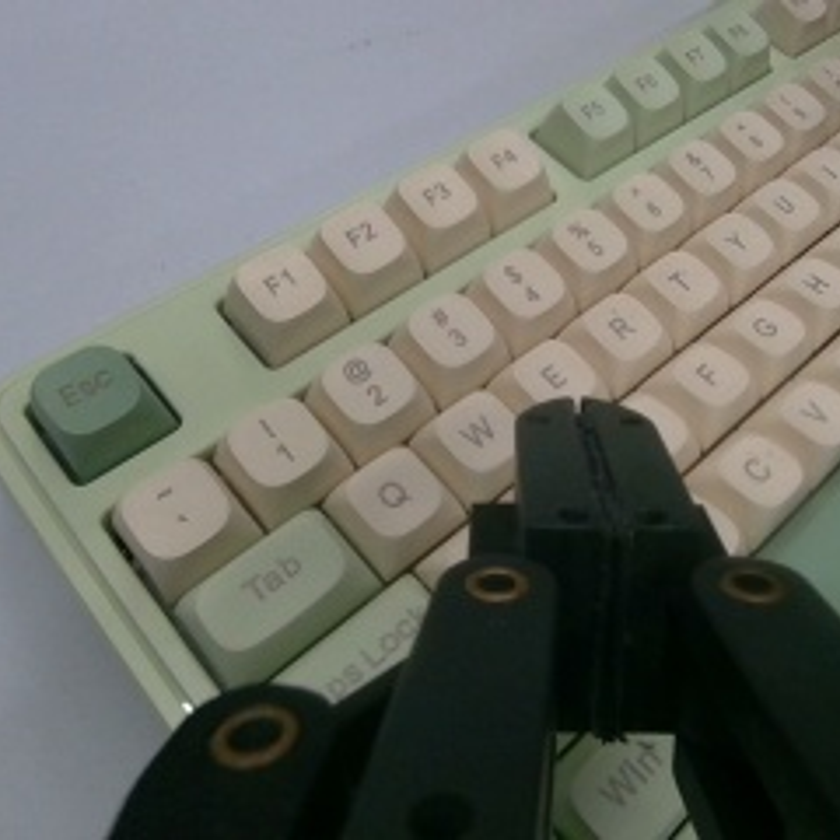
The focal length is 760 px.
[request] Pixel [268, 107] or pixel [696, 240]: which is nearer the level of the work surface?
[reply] Pixel [268, 107]
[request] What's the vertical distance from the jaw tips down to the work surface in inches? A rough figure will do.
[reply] Approximately 2 in
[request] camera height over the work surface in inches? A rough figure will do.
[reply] Approximately 6 in
